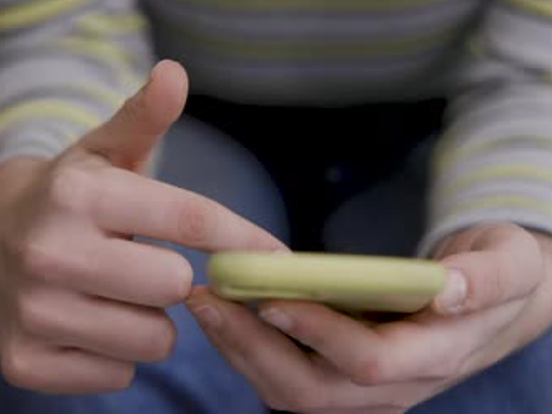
<question>how far the spot at pixel 346,2 from the smartphone near 328,280
Round it.</question>
<answer>approx 26cm</answer>
<question>Could you check which is nearer to the camera, the spot at pixel 113,5 or the smartphone?</question>
<answer>The smartphone, by the look of it.</answer>
<question>Depth reading at the spot at pixel 507,153? Round it.</question>
<answer>Close to 72cm.</answer>
<question>Is distance camera to the spot at pixel 241,268 smaller than 33cm?</question>
<answer>No.</answer>
<question>From the camera, how far is the spot at pixel 346,2? Round it.</question>
<answer>Around 76cm.</answer>
<question>Please give distance of the spot at pixel 507,153 from the spot at pixel 113,5. Round it.</question>
<answer>I get 22cm.</answer>
